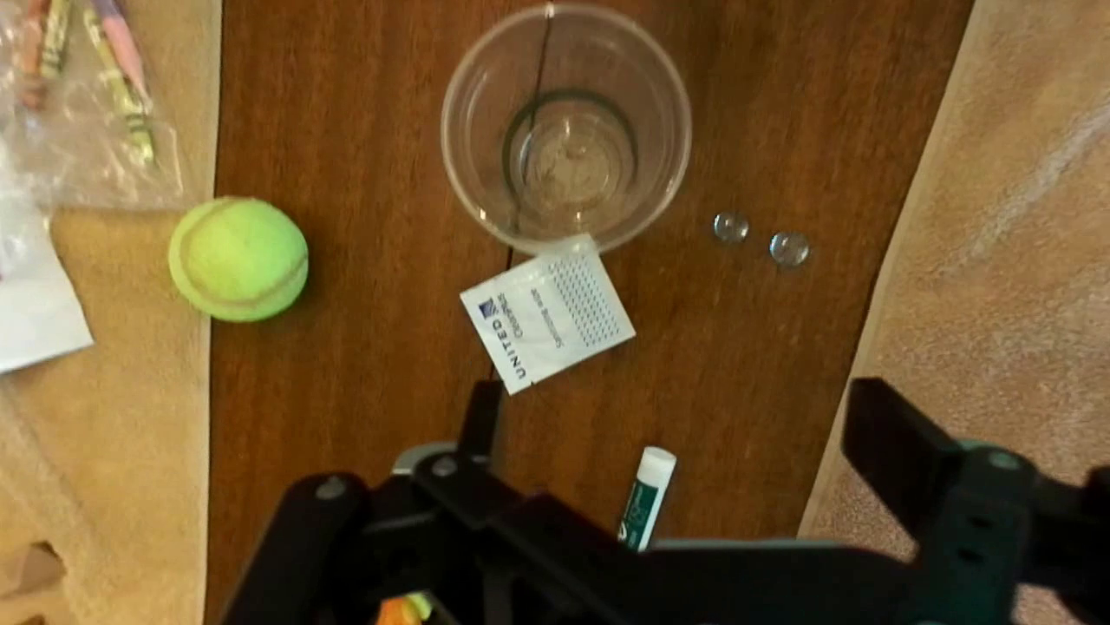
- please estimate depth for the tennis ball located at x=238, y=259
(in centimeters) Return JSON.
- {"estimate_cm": 31.5}
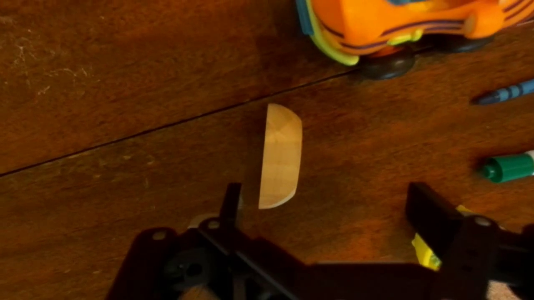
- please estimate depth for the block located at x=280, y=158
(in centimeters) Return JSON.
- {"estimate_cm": 18.2}
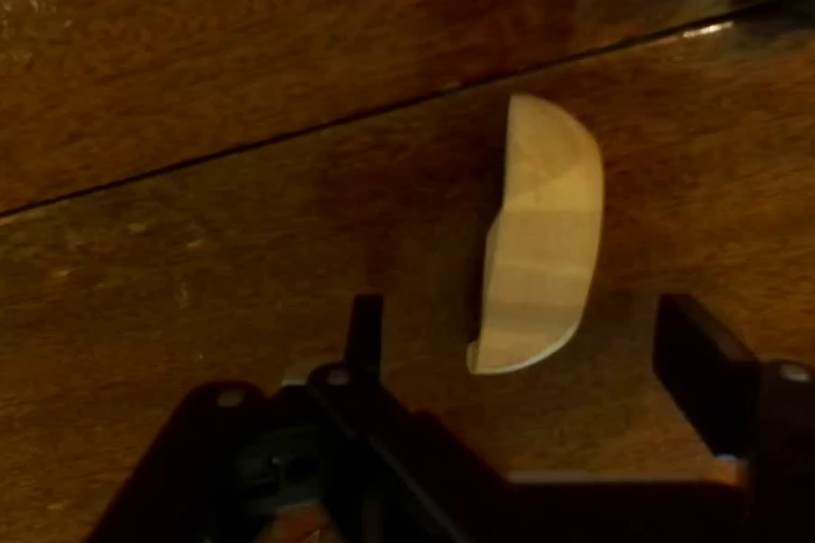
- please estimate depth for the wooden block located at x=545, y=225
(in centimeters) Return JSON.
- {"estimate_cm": 14.4}
